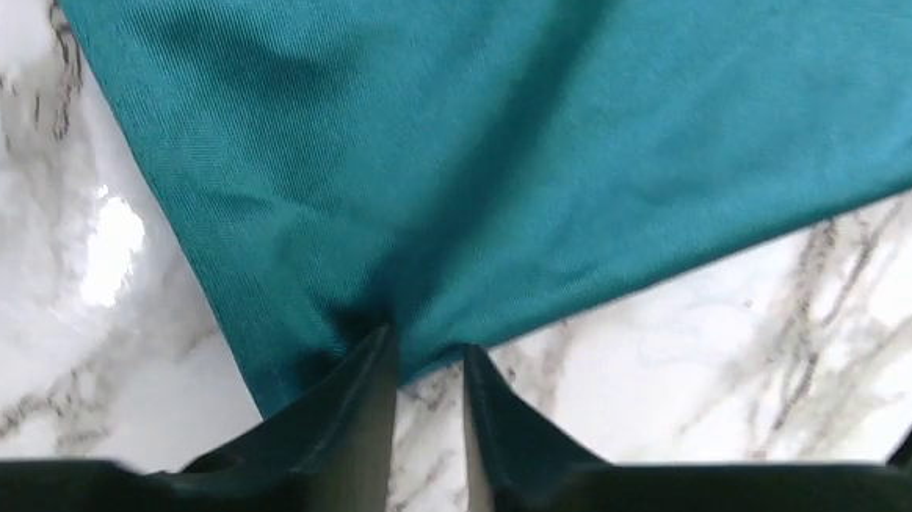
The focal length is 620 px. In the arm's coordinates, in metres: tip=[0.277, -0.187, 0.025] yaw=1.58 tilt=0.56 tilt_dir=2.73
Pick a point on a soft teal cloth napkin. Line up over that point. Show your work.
Soft teal cloth napkin: pixel (458, 119)
Going straight down, the gripper lands at: (420, 347)
Error right in the image: about 0.010 m
Error up in the image: about 0.056 m
Image right, in the arm's axes = (cos(yaw), sin(yaw)) = (cos(1.58), sin(1.58)) = (-0.009, 1.000)
Image up, in the arm's axes = (-sin(yaw), cos(yaw)) = (-1.000, -0.009)
Move = error right * image right + error up * image up = 0.010 * (-0.009, 1.000) + 0.056 * (-1.000, -0.009) = (-0.056, 0.009) m
New position = tip + move = (0.277, -0.187) + (-0.056, 0.009) = (0.221, -0.178) m
Length of the move = sqrt((-0.056)^2 + 0.009^2) = 0.057 m
Lined up before the move (within 0.02 m)? 0.057 >= 0.02, so no
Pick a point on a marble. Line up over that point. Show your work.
Marble: pixel (796, 349)
Going straight down, the gripper lands at: (420, 347)
Error right in the image: about 0.129 m
Error up in the image: about -0.023 m
Image right, in the arm's axes = (cos(yaw), sin(yaw)) = (cos(1.58), sin(1.58)) = (-0.009, 1.000)
Image up, in the arm's axes = (-sin(yaw), cos(yaw)) = (-1.000, -0.009)
Move = error right * image right + error up * image up = 0.129 * (-0.009, 1.000) + (-0.023) * (-1.000, -0.009) = (0.022, 0.129) m
New position = tip + move = (0.277, -0.187) + (0.022, 0.129) = (0.299, -0.058) m
Length of the move = sqrt(0.022^2 + 0.129^2) = 0.131 m
Lined up before the move (within 0.02 m)? 0.131 >= 0.02, so no
